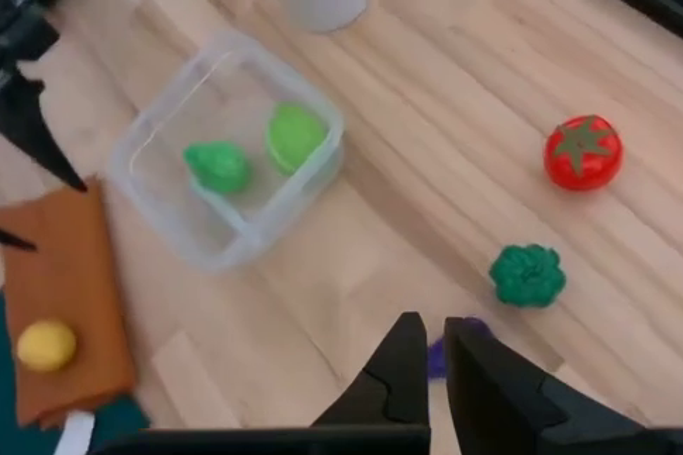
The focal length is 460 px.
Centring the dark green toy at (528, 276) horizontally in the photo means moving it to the left.
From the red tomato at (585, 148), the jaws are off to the left as seen in the photo.
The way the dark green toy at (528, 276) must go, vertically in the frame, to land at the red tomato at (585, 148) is up.
